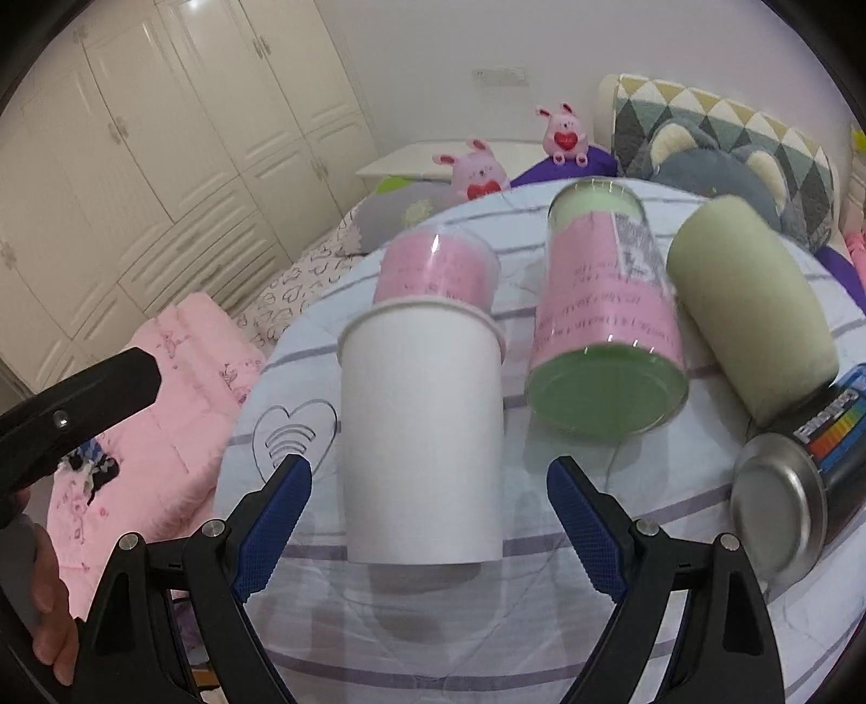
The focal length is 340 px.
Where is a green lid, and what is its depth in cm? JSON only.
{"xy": [602, 392], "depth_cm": 10.6}
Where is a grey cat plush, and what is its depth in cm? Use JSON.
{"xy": [671, 148], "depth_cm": 46.8}
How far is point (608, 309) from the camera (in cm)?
9.8
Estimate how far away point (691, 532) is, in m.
0.093
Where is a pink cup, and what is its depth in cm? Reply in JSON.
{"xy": [449, 262], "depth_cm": 15.3}
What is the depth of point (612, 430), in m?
0.121
